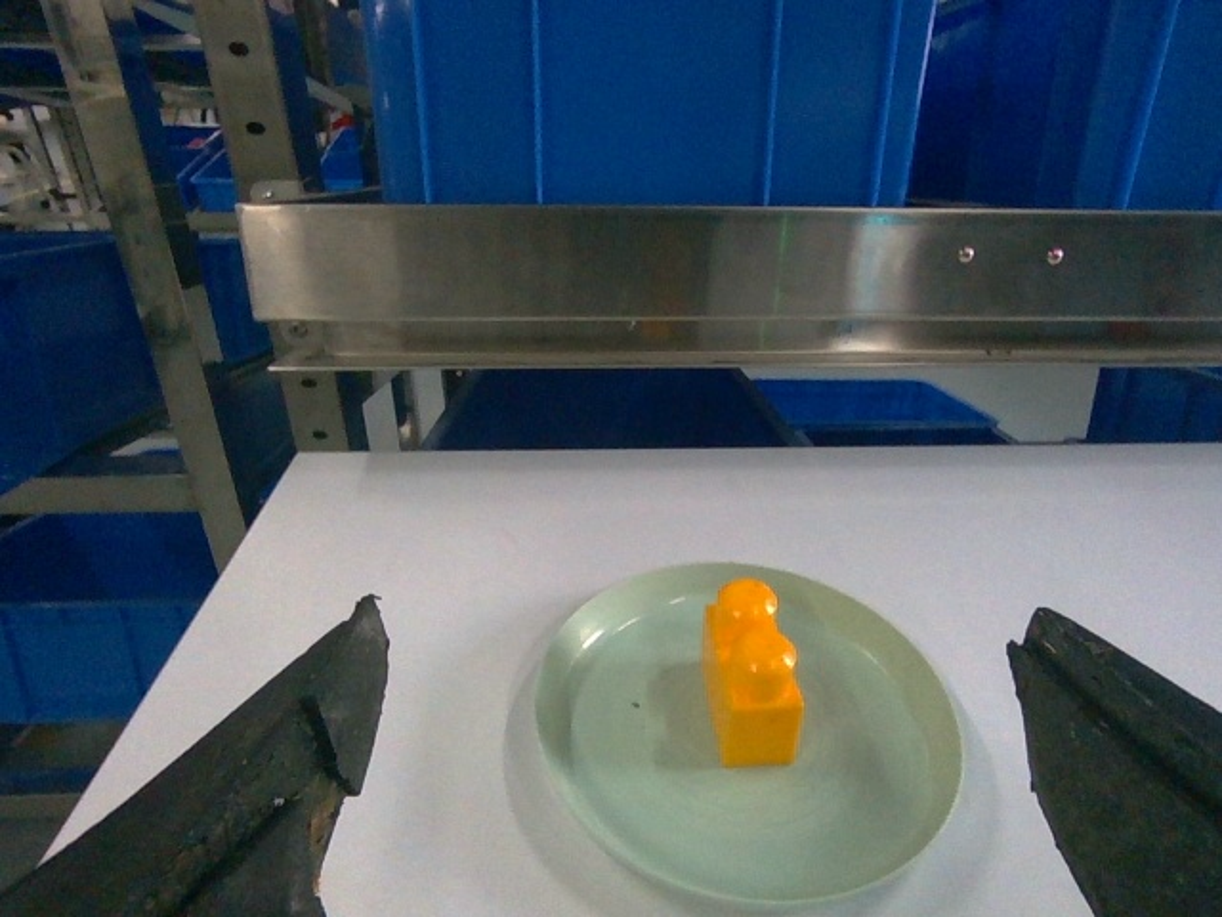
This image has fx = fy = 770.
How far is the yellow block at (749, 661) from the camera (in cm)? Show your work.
Actual span ≈ 7.7 cm
Endpoints: (739, 580), (763, 765)
Span in the image = √((763 - 739)² + (765 - 580)²) = 187 px
Depth = focal length × actual span / span in the image = 770 × 7.7 / 187 = 31.7 cm
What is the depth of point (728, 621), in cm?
32.3
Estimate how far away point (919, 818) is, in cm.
29.4
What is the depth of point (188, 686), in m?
0.362
